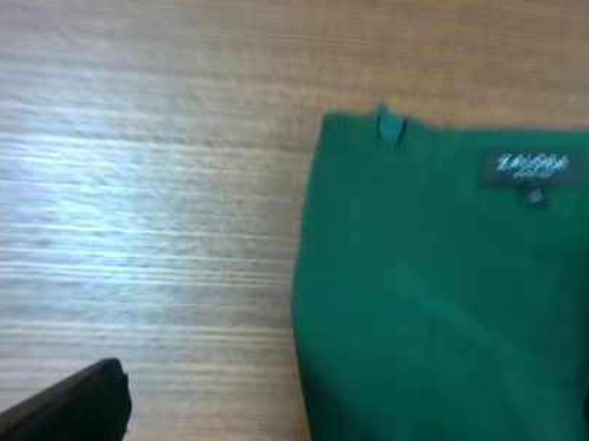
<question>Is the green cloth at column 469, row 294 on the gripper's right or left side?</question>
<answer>Right, that's it.</answer>
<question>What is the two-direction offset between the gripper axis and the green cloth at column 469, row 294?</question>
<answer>Move the gripper 4.3 centimetres right and 3.8 centimetres down.</answer>
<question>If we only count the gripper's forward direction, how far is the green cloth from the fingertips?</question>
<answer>About 8.4 centimetres, forward only.</answer>
